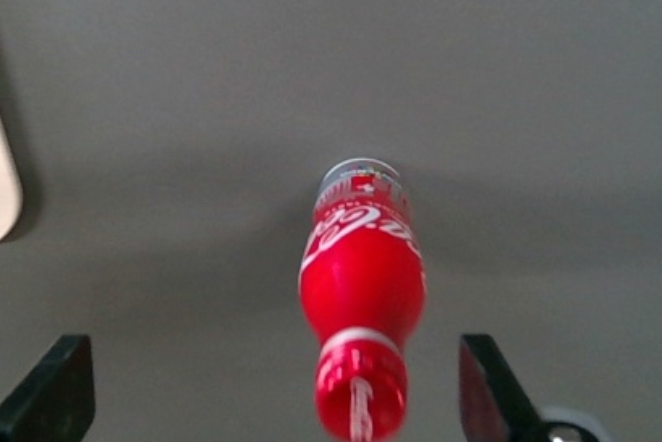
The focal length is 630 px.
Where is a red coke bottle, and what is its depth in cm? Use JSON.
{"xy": [360, 284], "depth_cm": 20.8}
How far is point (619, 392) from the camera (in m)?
0.367
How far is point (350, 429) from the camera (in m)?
0.168
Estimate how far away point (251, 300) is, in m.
0.371
